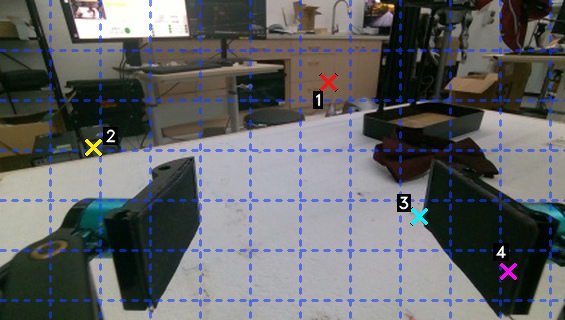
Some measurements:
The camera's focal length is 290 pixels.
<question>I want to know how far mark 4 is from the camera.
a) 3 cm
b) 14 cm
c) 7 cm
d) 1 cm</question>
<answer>c) 7 cm</answer>
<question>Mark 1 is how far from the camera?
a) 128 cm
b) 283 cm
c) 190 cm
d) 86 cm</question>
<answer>b) 283 cm</answer>
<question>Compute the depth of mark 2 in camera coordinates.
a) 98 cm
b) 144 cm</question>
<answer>b) 144 cm</answer>
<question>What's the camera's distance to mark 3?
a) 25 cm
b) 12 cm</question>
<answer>a) 25 cm</answer>
